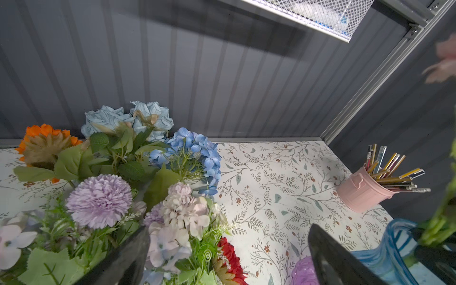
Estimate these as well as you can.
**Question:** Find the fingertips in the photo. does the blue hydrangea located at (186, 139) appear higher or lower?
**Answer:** The blue hydrangea located at (186, 139) is higher in the photo.

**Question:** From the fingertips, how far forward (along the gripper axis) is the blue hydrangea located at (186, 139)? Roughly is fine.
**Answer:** It's 28 centimeters.

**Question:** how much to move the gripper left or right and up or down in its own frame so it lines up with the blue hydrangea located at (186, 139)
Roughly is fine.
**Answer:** Go 9 centimeters left and 7 centimeters down.

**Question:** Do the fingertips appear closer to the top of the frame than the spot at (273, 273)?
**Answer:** Yes.

